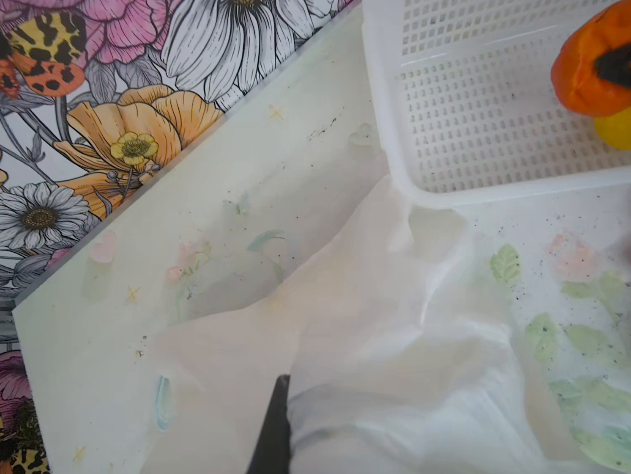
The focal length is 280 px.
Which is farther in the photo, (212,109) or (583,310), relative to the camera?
(212,109)

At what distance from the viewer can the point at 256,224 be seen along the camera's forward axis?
39.0 cm

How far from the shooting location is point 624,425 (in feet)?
0.920

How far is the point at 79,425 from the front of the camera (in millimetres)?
368

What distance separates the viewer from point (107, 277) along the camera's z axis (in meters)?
0.415

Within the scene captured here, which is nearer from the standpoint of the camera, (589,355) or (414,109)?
(589,355)

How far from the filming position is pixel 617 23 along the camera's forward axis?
0.698 ft

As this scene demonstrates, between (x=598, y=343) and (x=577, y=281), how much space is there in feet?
0.181

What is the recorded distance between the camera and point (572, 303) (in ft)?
1.009

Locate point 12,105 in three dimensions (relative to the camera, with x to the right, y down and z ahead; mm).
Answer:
(-332, -134, 281)

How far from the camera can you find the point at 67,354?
1.301ft

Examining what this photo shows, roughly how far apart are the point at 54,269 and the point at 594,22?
712 millimetres

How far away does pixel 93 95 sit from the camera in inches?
12.77

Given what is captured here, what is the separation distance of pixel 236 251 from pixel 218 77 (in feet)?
0.813

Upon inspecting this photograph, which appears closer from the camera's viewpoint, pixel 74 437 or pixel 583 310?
pixel 583 310

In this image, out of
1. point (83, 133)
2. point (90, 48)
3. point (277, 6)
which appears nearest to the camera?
point (90, 48)

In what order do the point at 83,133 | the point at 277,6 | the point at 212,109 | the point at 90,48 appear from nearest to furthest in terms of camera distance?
the point at 90,48 < the point at 83,133 < the point at 277,6 < the point at 212,109

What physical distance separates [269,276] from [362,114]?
24.4 centimetres

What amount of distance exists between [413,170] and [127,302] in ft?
1.414

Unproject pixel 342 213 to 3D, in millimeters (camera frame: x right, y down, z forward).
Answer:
(33, -29, 371)

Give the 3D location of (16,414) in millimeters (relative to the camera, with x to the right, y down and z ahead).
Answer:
(-458, 254, 406)

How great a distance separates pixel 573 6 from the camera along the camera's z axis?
0.355 m

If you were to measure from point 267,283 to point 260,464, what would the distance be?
1.020ft
